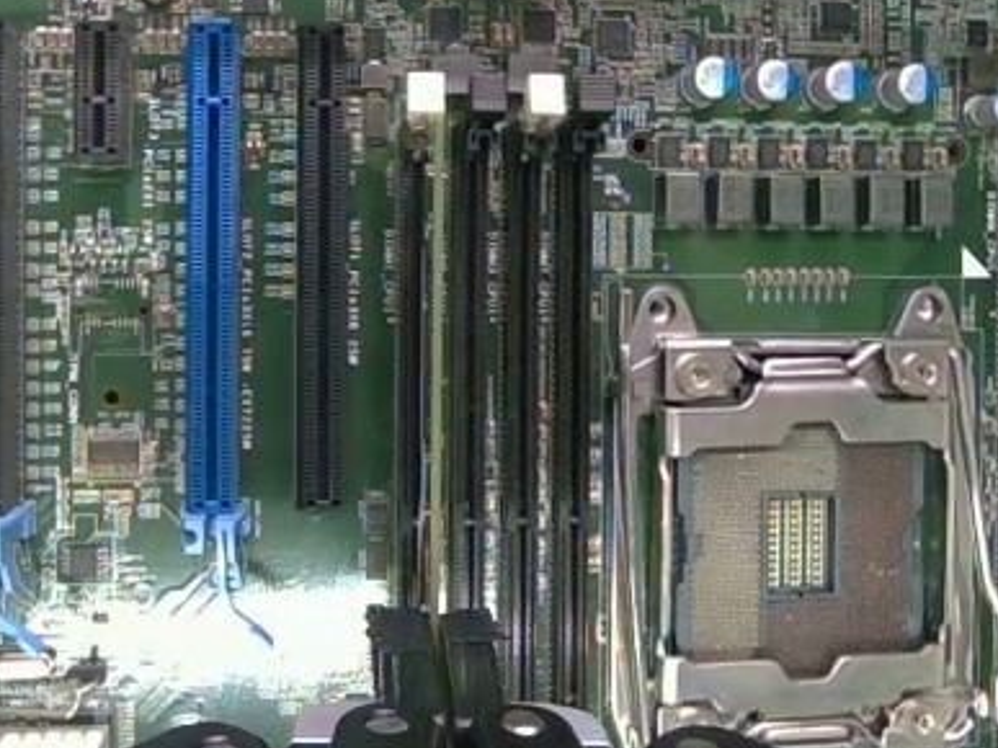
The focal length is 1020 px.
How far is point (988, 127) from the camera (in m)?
0.207
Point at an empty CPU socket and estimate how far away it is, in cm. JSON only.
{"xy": [800, 522], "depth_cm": 20.3}
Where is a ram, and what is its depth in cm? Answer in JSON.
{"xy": [439, 380], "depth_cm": 19.6}
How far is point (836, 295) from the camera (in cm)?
20.6
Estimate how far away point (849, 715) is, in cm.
20.2
